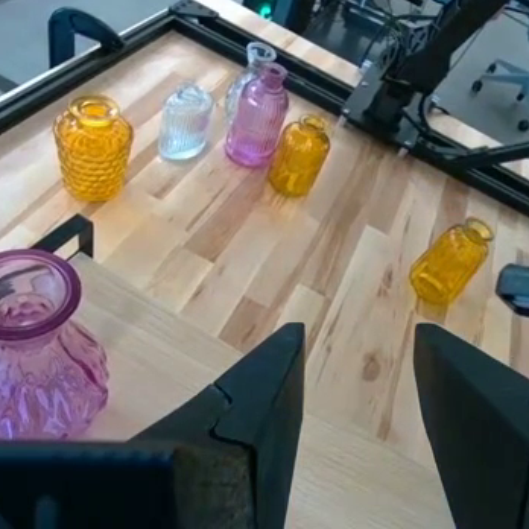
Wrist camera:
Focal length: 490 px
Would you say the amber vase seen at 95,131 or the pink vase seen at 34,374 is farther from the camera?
the amber vase
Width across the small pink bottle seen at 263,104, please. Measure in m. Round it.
0.06 metres
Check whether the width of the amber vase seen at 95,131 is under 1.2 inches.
no
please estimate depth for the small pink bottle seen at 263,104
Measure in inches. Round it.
23 inches
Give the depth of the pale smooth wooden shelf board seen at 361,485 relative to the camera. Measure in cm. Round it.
28 centimetres
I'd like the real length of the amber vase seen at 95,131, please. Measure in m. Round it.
0.11 metres
